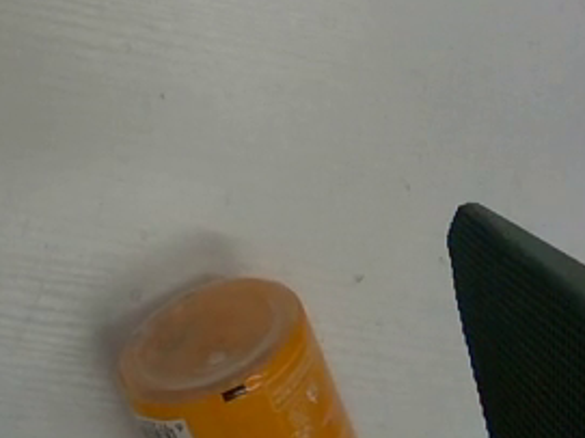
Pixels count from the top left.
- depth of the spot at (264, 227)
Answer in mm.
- Estimated at 308 millimetres.
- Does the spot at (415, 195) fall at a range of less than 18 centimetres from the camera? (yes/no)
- No
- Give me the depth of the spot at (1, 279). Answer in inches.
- Depth: 11 inches.
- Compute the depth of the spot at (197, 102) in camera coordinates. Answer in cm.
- Looks like 29 centimetres.
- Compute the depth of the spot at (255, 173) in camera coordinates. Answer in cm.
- Somewhere near 30 centimetres.
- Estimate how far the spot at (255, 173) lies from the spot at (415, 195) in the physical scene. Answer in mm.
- It's about 66 millimetres.
